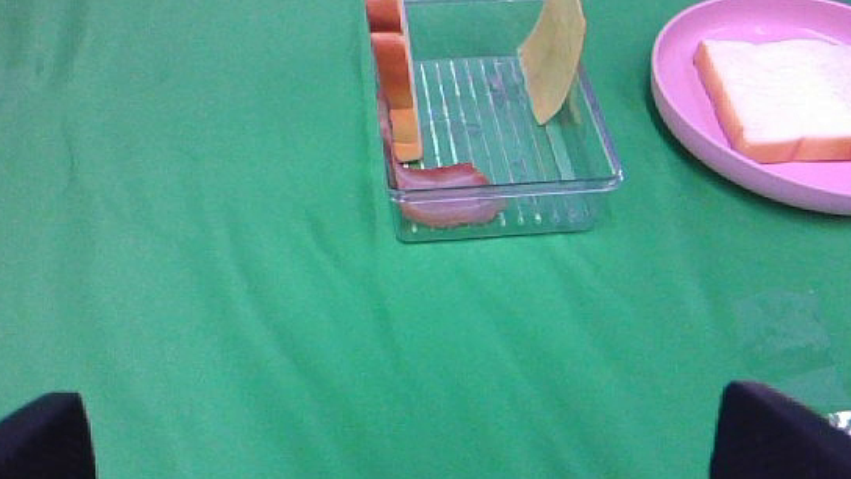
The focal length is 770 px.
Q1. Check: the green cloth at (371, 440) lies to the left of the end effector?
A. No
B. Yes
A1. B

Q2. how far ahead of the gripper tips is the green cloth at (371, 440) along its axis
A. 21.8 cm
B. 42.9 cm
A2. A

